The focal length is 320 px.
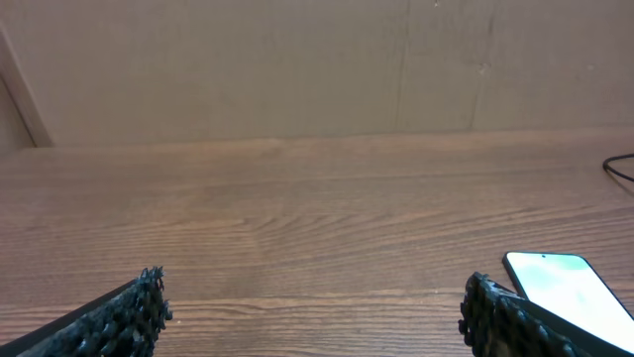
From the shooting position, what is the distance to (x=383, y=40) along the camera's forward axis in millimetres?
541

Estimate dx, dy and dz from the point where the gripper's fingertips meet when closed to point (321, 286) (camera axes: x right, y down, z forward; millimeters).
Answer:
(4, 68, 212)

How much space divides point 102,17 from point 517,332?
657 mm

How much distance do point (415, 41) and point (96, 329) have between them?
1.917ft

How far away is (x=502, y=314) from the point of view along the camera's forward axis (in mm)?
80

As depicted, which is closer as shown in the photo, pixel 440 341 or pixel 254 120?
pixel 440 341

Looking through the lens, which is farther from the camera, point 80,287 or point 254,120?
point 254,120

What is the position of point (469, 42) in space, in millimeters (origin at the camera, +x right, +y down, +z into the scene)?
(258, -234, 546)

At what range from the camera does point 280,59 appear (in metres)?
0.550

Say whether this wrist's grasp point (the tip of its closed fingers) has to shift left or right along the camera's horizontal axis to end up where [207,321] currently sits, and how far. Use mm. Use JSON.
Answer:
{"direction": "left", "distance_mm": 94}

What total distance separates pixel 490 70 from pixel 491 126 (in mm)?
107

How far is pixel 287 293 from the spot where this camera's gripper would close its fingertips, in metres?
0.220

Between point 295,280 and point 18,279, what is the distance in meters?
0.286

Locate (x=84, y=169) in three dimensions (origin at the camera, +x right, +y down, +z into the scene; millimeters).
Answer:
(-392, -17, 537)

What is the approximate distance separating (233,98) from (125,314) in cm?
54.2

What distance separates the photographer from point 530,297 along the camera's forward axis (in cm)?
27.8

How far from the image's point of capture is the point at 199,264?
337 millimetres

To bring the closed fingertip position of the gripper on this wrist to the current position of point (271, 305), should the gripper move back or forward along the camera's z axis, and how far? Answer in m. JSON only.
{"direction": "forward", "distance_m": 0.193}

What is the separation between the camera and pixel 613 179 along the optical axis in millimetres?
454

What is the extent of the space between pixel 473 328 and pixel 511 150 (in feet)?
1.767

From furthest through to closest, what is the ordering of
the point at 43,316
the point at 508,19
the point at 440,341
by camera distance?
the point at 508,19 → the point at 43,316 → the point at 440,341

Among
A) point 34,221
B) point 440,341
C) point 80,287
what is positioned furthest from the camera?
point 34,221

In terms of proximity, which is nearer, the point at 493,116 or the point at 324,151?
the point at 324,151

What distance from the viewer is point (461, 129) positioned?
0.621 m

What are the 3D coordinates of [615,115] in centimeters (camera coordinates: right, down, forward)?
(57.6, -12.3, 61.6)

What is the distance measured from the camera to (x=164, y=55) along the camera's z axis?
541 millimetres

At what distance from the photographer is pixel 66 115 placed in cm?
58.8
